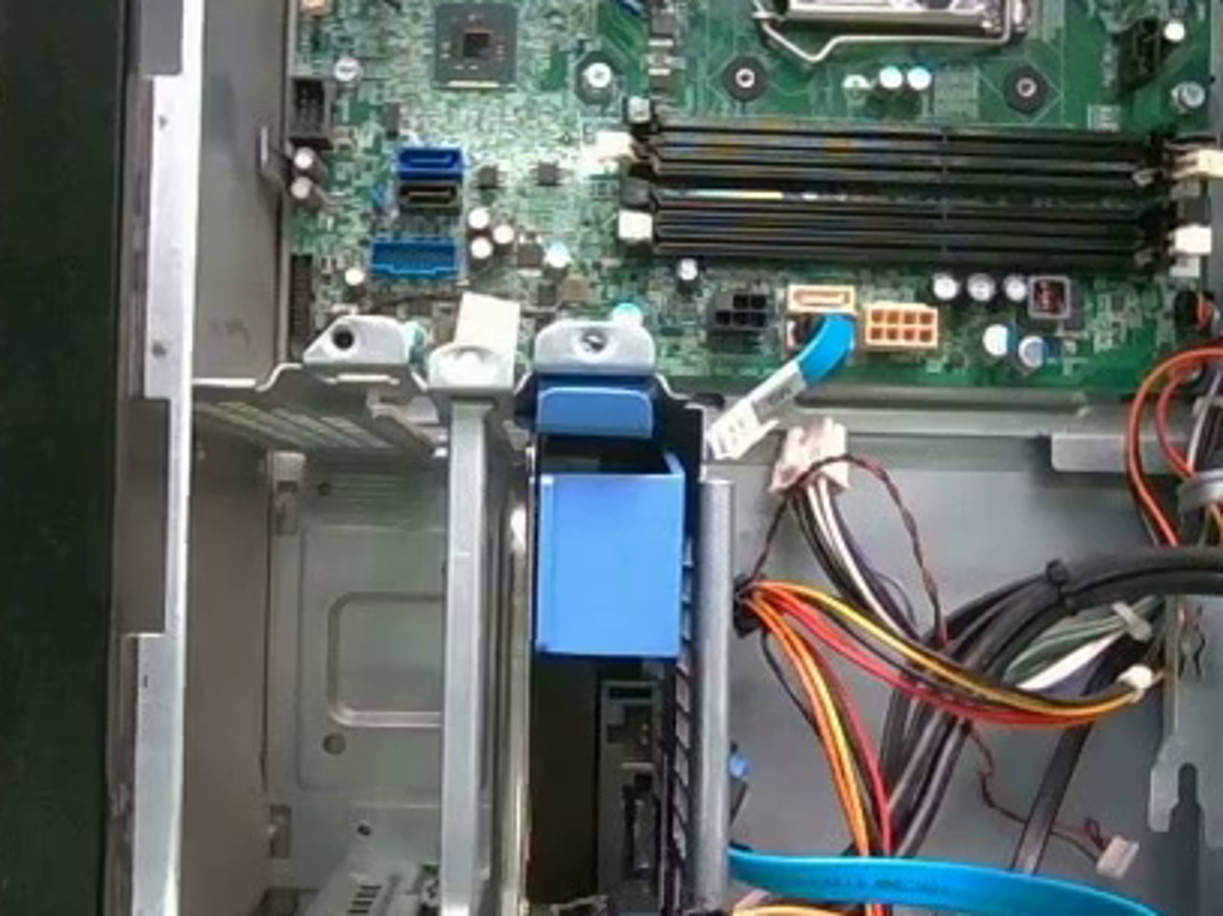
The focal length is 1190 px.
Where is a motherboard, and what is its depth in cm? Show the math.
Position in the image: (725, 61)
Edges: (292, 84), (1209, 84)
Size in the image = 1209 - 292 = 917 px
True size ≈ 24.5 cm
Depth = focal length × true size / size in the image = 1190 × 24.5 / 917 = 31.8 cm
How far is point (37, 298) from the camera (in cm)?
15.6
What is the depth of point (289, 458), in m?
0.327
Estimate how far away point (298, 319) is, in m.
0.314
